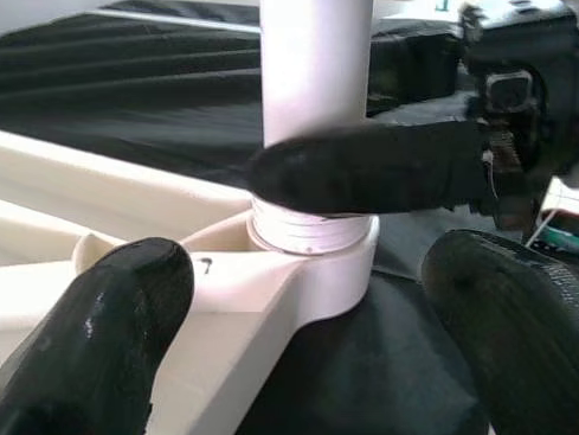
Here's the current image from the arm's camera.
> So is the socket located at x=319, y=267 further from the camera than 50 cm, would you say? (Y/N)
N
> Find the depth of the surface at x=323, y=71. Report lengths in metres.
Approximately 0.147 m.
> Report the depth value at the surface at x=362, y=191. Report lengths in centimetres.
Depth: 14.6 cm.
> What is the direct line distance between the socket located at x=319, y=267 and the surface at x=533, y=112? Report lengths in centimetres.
roughly 9.1 cm
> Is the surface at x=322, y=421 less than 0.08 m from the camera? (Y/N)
N
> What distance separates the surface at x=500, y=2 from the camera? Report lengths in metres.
It's about 0.152 m away.
